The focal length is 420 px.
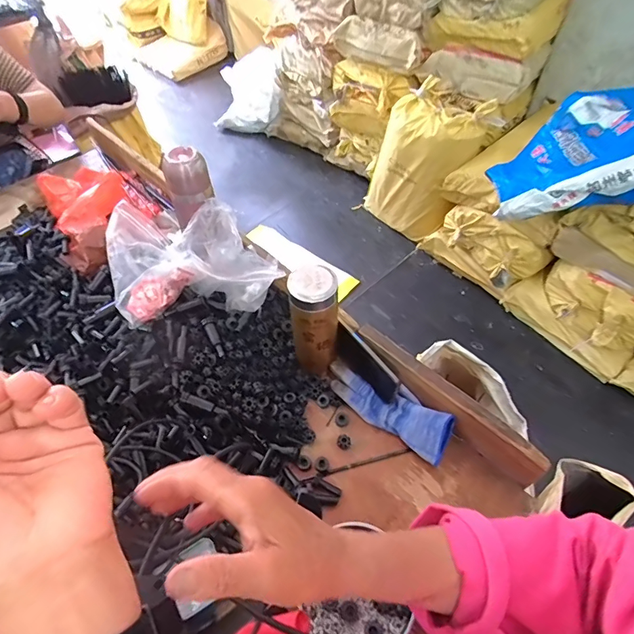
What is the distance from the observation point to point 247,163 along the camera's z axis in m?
2.534

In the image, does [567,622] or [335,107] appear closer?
[567,622]

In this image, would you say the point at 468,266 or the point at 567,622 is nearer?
the point at 567,622

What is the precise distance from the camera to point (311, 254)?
6.678 ft

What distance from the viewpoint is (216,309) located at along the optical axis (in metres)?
0.706

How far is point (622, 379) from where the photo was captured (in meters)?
1.599

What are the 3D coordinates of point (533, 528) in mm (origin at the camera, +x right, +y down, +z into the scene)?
(164, 160, 321)

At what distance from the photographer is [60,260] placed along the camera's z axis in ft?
2.339

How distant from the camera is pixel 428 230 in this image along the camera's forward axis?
2029 millimetres

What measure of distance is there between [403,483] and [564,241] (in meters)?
1.351

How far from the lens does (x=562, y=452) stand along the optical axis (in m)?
1.609

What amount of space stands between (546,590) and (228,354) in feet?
1.516

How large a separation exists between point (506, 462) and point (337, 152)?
81.05 inches

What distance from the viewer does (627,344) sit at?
5.113 feet

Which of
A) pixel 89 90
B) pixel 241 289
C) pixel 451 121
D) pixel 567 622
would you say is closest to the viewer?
pixel 567 622

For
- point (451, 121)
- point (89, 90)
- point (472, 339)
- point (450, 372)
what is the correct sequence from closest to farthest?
point (450, 372) → point (451, 121) → point (472, 339) → point (89, 90)

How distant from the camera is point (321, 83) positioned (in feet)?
7.023

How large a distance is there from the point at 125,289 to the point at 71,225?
0.676 ft

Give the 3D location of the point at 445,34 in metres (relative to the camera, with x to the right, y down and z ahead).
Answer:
(0.486, -1.064, 1.596)

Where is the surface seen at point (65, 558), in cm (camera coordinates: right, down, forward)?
(-11.0, 10.6, 18.6)

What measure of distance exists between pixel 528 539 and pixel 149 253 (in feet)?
2.081

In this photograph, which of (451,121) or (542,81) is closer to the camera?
(451,121)

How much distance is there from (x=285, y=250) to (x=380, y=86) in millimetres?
848
